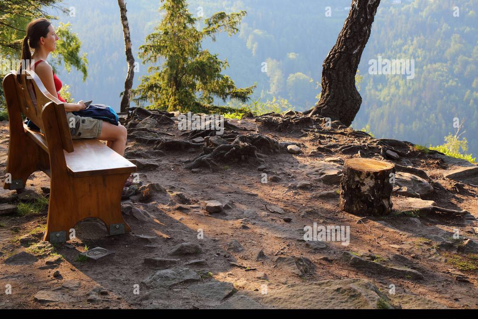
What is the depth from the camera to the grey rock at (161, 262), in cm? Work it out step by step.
Edges: (143, 261), (178, 263)
Real size across the line of sight ≈ 26.5 cm
Apparent size = √((178 − 143)² + (263 − 261)²) = 35 px
Focal length ≈ 460 px
Depth = focal length × real size / apparent size = 460 × 26.5 / 35 = 348.3 cm
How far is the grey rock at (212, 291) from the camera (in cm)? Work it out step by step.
Edges: (189, 290), (236, 290)
Real size across the line of sight ≈ 31.2 cm
Apparent size = 236 − 189 = 47 px
Depth = focal length × real size / apparent size = 460 × 31.2 / 47 = 305.4 cm
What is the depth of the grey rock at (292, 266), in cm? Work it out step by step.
Edges: (273, 262), (314, 267)
Real size across the line of sight ≈ 31.7 cm
Apparent size = √((314 − 273)² + (267 − 262)²) = 41 px
Depth = focal length × real size / apparent size = 460 × 31.7 / 41 = 355.7 cm
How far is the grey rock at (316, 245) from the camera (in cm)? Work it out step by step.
Edges: (305, 245), (327, 245)
Real size across the line of sight ≈ 19.0 cm
Apparent size = 327 − 305 = 22 px
Depth = focal length × real size / apparent size = 460 × 19.0 / 22 = 397.3 cm
